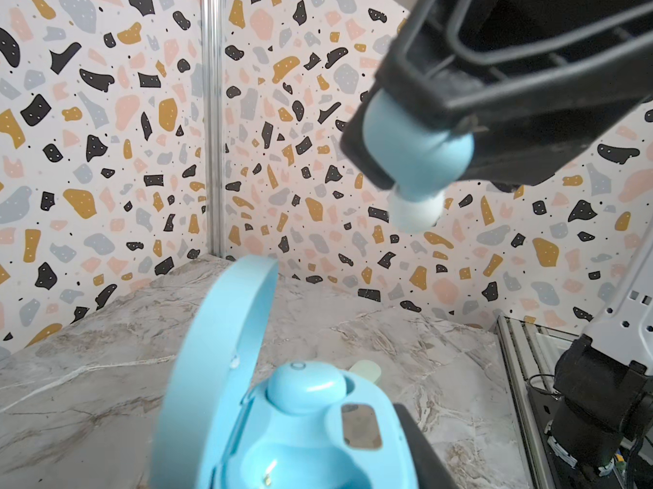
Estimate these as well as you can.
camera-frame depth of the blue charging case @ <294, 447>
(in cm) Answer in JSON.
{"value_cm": 7}
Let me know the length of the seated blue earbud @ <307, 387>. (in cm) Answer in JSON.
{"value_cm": 2}
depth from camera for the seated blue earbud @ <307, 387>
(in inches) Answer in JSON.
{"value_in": 3}
